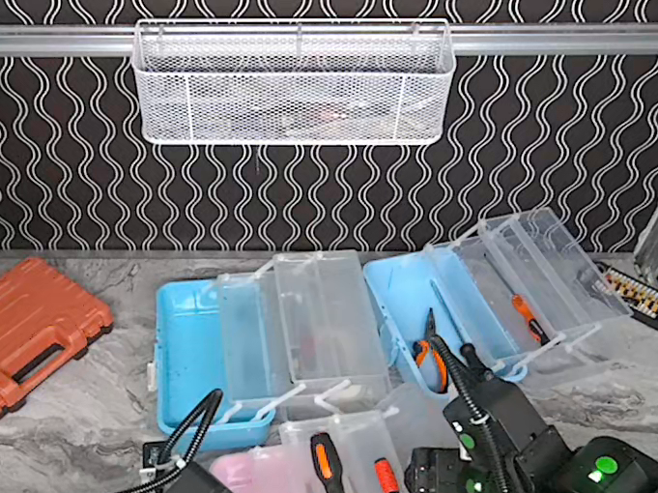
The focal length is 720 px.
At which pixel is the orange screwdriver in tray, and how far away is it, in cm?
(518, 303), 103.2 cm
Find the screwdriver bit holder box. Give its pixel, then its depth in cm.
(648, 302), 113.6 cm
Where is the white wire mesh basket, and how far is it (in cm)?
(264, 83), 61.2 cm
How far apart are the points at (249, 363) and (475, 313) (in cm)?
35.1
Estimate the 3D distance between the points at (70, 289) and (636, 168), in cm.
90.4
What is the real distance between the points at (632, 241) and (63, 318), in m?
0.96
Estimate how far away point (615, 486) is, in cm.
53.0
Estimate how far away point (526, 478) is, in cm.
57.7
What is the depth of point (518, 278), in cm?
103.0
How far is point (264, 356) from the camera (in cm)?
101.0
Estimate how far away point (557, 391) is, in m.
1.06
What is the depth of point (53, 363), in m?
1.05
